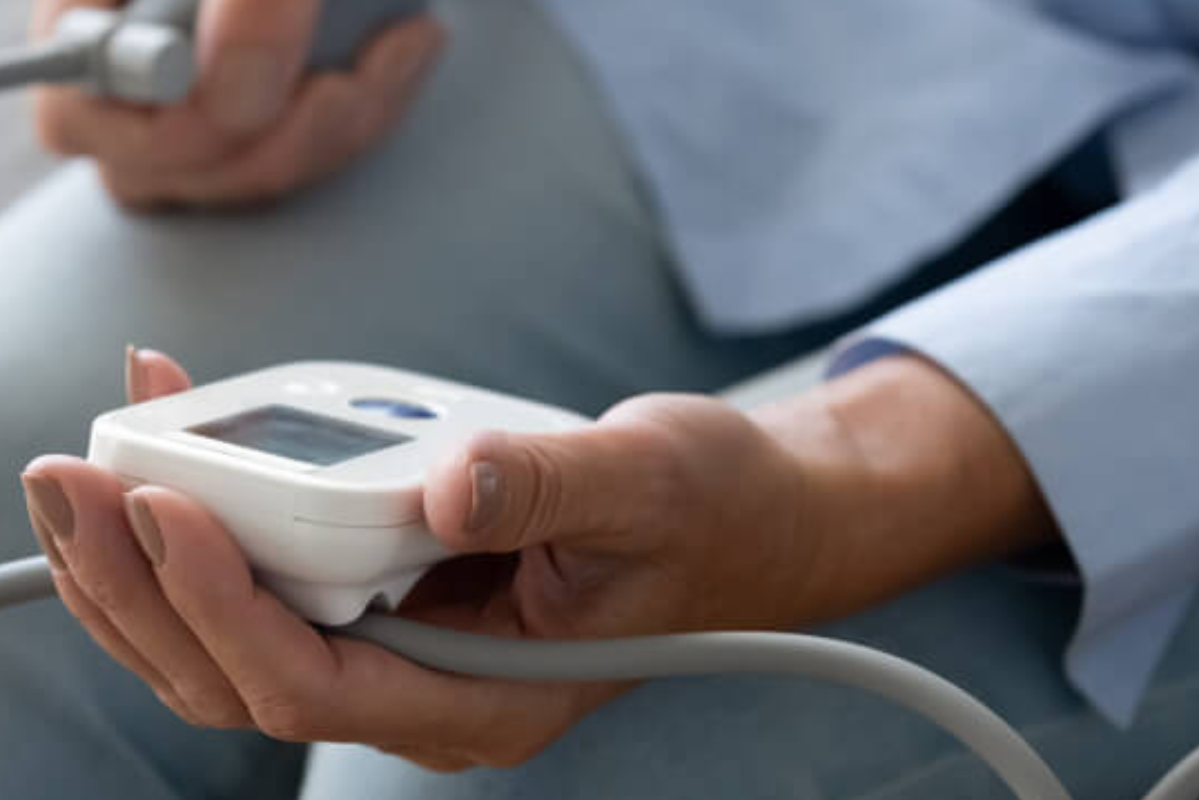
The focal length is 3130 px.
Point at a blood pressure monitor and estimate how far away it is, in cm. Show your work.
Position in the image: (315, 471)
Edge pixels: (88, 457), (582, 422)
Size in the image = √((582 − 88)² + (457 − 422)²) = 495 px
Real size ≈ 10.0 cm
Depth = focal length × real size / size in the image = 3130 × 10.0 / 495 = 63.2 cm
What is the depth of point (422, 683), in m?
0.638
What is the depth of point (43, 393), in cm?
81.5
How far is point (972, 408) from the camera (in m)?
0.737
